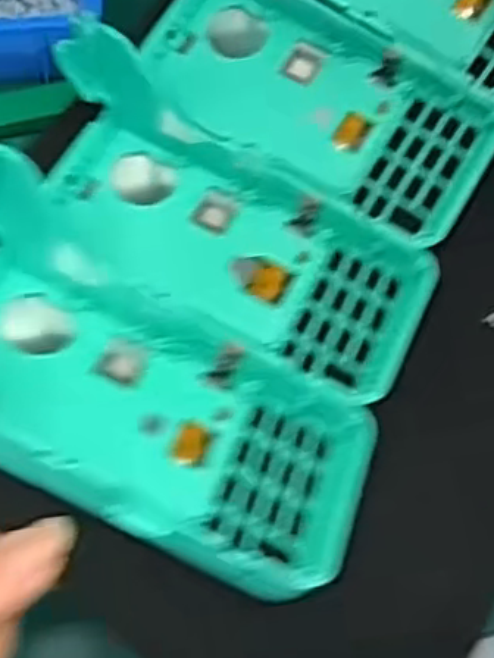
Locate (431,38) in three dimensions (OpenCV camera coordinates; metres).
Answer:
(0.080, -0.126, 0.400)

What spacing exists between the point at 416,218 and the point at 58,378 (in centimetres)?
16.5

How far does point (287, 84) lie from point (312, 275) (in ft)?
0.29

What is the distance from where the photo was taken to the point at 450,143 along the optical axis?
398 millimetres

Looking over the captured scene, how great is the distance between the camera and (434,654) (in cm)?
32.6

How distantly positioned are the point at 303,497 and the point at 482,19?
0.22 metres

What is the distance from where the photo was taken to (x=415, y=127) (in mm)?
401

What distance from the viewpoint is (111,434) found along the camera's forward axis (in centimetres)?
32.2

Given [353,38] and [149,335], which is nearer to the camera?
[149,335]

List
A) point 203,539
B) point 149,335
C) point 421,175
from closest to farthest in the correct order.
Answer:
point 203,539
point 149,335
point 421,175

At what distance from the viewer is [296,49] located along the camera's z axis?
0.41m

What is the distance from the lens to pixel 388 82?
403 mm

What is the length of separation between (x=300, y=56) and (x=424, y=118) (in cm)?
6.0

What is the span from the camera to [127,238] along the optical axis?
14.53 inches

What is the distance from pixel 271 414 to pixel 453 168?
13.5 centimetres

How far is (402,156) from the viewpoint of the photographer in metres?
0.40

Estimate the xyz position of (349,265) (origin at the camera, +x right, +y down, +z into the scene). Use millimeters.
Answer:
(42, -26, 384)

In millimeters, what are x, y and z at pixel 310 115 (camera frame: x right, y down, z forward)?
(28, -92, 397)

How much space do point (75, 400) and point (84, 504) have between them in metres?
0.04

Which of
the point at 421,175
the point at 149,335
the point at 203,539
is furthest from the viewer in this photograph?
the point at 421,175

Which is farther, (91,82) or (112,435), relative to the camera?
(91,82)

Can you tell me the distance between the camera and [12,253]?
344mm

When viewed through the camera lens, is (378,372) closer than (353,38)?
Yes
